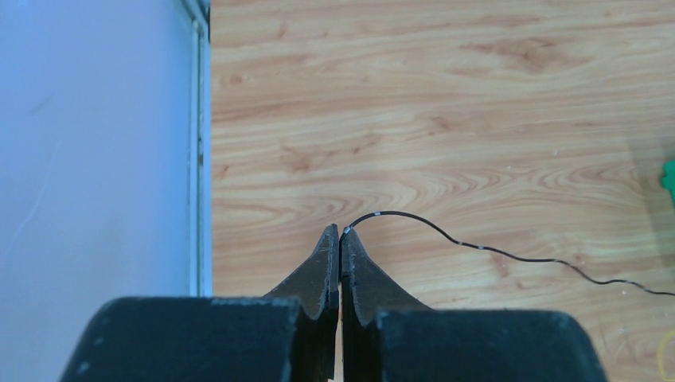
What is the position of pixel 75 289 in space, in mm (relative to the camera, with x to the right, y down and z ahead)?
(-186, 66, 236)

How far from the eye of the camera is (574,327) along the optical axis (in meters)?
0.034

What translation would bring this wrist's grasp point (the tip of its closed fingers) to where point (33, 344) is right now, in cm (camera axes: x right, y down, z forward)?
(-18.1, 7.1, 5.1)

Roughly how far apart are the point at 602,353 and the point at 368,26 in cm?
48.1

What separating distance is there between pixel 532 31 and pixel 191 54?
47.2cm

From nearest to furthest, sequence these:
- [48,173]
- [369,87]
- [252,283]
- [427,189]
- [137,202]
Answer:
[48,173], [137,202], [252,283], [427,189], [369,87]

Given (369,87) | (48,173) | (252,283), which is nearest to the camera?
(48,173)

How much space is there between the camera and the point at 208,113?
1.454 ft

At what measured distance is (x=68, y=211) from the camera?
0.237 m

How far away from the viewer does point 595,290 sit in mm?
381

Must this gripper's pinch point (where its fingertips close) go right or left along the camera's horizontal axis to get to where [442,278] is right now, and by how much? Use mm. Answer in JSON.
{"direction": "right", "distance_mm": 112}

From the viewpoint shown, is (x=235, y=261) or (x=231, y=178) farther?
(x=231, y=178)

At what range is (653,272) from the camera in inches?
15.23

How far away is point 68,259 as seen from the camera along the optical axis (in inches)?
9.14

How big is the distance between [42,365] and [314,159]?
297 millimetres

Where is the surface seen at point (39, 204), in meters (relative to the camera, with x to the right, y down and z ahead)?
(-0.191, 0.007, 0.214)

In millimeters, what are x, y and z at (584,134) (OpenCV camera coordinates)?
(305, -76, 432)

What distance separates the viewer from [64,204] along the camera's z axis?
0.764 feet

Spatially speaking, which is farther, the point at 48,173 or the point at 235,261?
the point at 235,261

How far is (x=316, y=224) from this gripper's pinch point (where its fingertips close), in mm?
251

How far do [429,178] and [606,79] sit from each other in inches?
11.19

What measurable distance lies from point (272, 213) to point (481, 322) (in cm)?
38.0

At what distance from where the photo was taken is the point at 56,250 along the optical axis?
224 mm

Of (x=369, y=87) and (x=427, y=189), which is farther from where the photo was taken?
(x=369, y=87)

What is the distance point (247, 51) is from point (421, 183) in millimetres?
289

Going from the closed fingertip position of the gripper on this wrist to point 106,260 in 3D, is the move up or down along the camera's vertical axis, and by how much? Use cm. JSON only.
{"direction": "down", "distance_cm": 3.5}

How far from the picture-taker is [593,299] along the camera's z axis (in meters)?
0.378
